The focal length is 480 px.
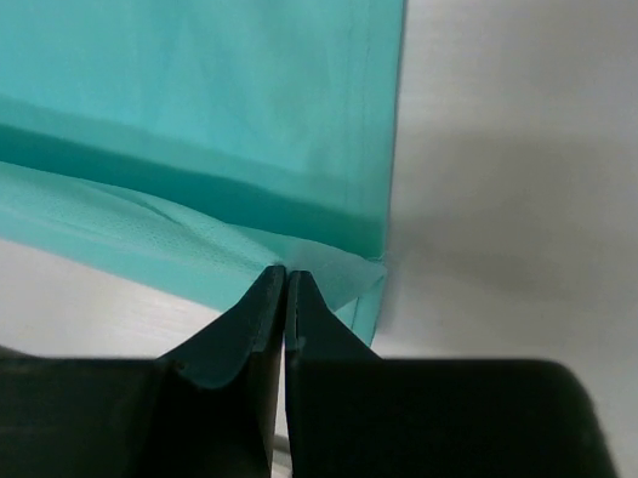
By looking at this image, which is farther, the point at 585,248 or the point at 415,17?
the point at 585,248

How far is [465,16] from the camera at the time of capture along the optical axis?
0.457ft

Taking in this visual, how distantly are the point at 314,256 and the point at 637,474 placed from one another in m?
0.186

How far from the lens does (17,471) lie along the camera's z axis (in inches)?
1.15

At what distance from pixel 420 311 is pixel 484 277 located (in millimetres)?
35

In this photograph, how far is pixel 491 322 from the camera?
0.202m

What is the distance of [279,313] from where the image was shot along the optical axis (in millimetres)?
118

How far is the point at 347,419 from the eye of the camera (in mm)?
32

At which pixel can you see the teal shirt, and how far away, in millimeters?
[161, 77], 192 millimeters

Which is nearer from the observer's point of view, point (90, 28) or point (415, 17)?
point (415, 17)

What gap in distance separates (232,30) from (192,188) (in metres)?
0.075

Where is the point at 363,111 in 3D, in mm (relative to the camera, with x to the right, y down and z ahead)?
(16, -45, 168)

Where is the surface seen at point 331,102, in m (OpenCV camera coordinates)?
(0.005, -0.049, 0.171)

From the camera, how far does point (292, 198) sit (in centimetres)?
20.1

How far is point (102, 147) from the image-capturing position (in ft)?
0.727

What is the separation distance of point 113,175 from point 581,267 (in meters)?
0.207

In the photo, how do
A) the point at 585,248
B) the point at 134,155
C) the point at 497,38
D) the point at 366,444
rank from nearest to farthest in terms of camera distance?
the point at 366,444
the point at 497,38
the point at 585,248
the point at 134,155

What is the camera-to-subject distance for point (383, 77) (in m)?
0.158
